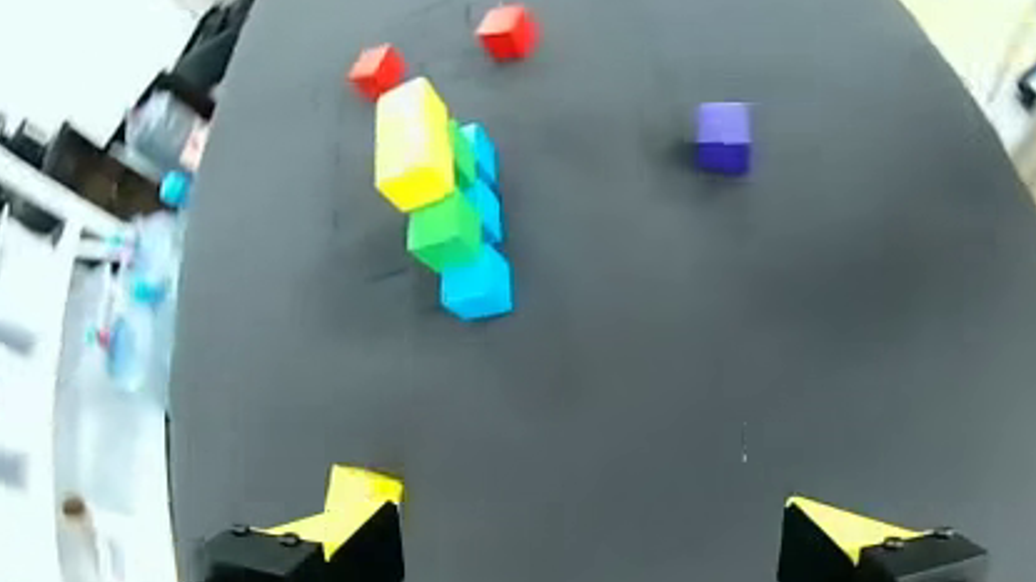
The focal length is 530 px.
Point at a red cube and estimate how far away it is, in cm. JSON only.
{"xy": [510, 33], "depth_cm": 33.9}
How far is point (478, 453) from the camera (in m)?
0.280
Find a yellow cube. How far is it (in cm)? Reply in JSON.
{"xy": [410, 116], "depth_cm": 24.7}
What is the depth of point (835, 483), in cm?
23.0
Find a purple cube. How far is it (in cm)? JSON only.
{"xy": [722, 121], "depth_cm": 27.1}
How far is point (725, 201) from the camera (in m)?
0.289
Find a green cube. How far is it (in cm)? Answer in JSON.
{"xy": [445, 228], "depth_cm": 25.5}
